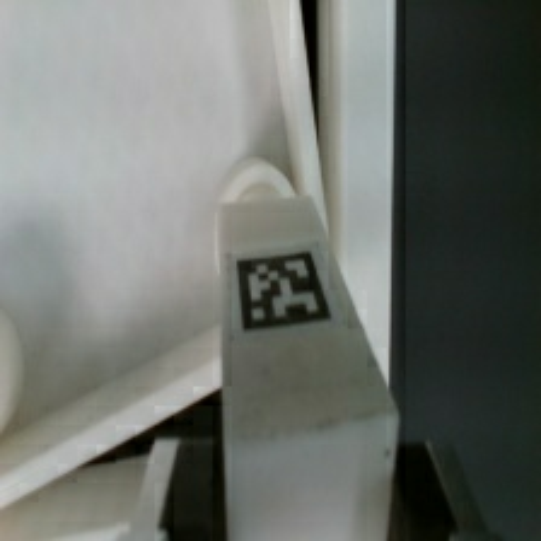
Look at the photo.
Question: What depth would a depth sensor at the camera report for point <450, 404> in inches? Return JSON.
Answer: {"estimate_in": 7.7}

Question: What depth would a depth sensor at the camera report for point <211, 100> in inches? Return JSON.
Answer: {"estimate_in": 6.1}

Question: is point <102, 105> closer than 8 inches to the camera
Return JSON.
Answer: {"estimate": true}

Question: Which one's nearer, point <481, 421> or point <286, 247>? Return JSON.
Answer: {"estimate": "point <286, 247>"}

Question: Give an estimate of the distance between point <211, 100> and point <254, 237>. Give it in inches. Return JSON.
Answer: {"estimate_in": 2.9}

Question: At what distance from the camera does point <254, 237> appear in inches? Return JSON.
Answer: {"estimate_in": 3.6}

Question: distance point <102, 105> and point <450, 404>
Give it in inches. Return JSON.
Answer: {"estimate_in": 7.0}

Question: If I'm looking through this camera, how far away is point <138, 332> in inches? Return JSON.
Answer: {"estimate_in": 6.3}

